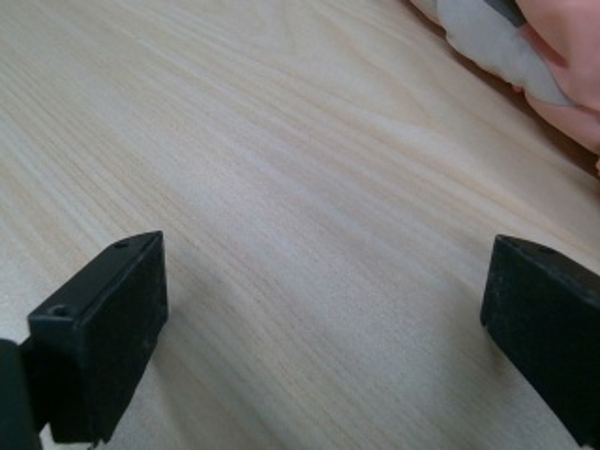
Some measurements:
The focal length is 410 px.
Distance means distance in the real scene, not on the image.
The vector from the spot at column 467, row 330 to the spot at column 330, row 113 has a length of 7.9 centimetres.
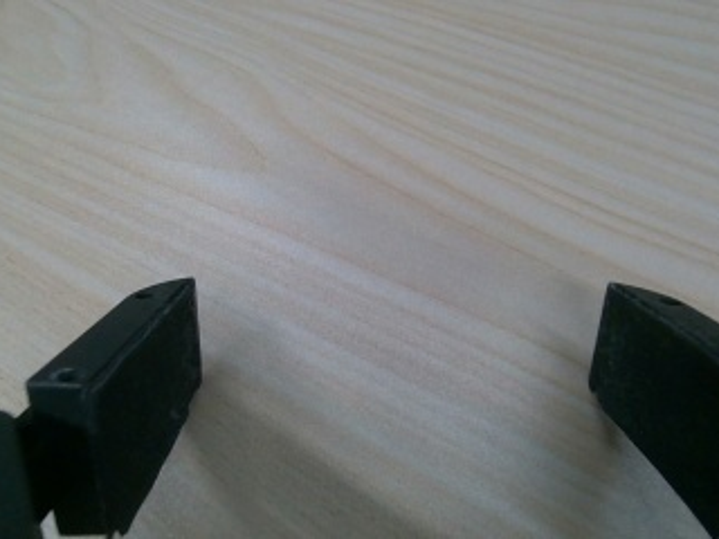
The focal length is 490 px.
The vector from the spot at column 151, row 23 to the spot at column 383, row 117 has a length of 8.5 centimetres.
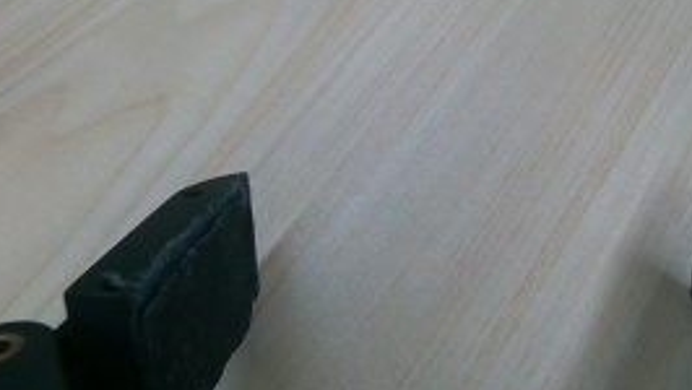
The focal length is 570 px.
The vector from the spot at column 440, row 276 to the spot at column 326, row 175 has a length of 3.1 centimetres.
